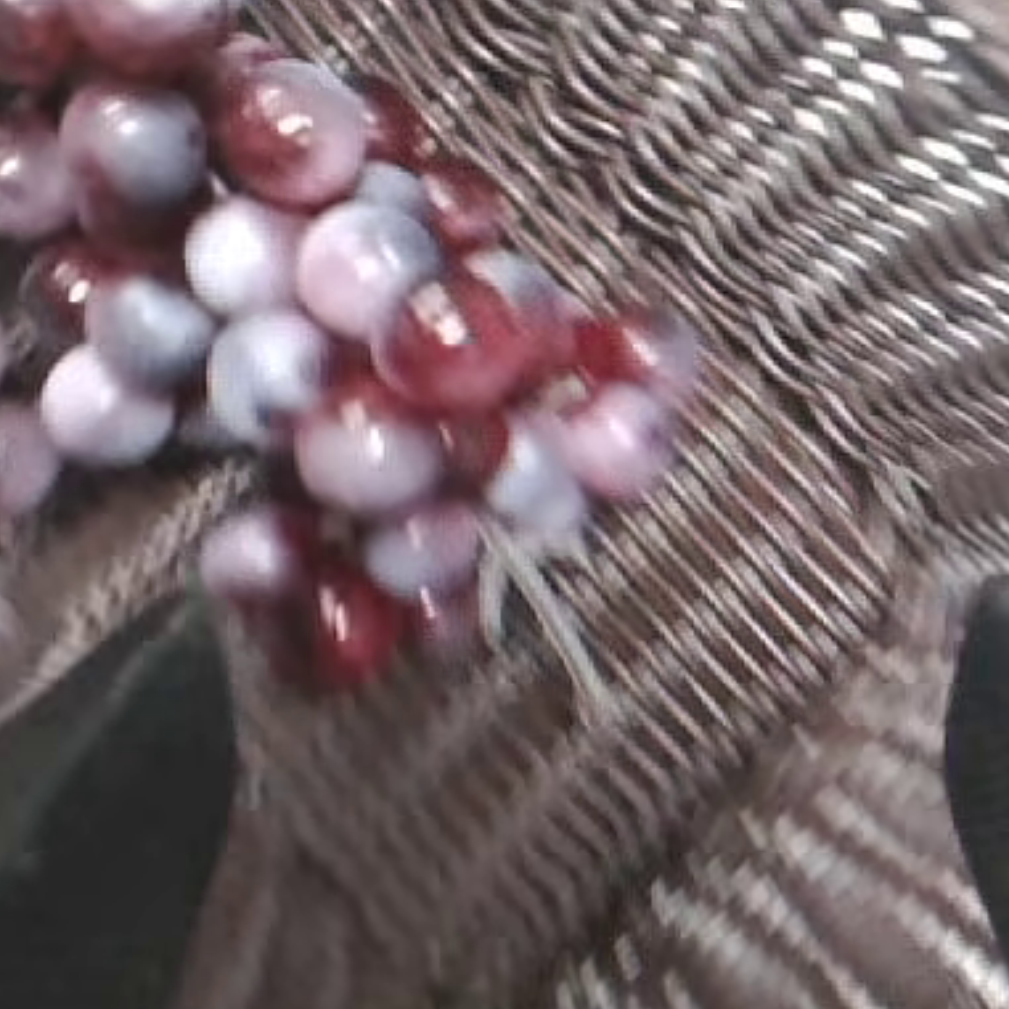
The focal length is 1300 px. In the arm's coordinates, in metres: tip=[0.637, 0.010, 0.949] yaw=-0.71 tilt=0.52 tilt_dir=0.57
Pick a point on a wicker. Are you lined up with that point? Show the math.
Wicker: at (777, 86)
Spot straight below the gripper: (521, 633)
Error right in the picture ≈ 0.033 m
Error up in the picture ≈ 0.076 m
Picture right, in the arm's axes = (cos(yaw), sin(yaw)) = (cos(-0.71), sin(-0.71)) = (0.758, -0.652)
Picture up, in the arm's axes = (-sin(yaw), cos(yaw)) = (0.652, 0.758)
Move = error right × picture right + error up × picture up = 0.033 × (0.758, -0.652) + 0.076 × (0.652, 0.758) = (0.075, 0.036) m
Target = tip + move = (0.637, 0.010) + (0.075, 0.036) = (0.712, 0.046) m
Distance to move = √(0.075² + 0.036²) = 0.083 m
Lined up (within 0.02 m)? 0.083 ≥ 0.02, so no
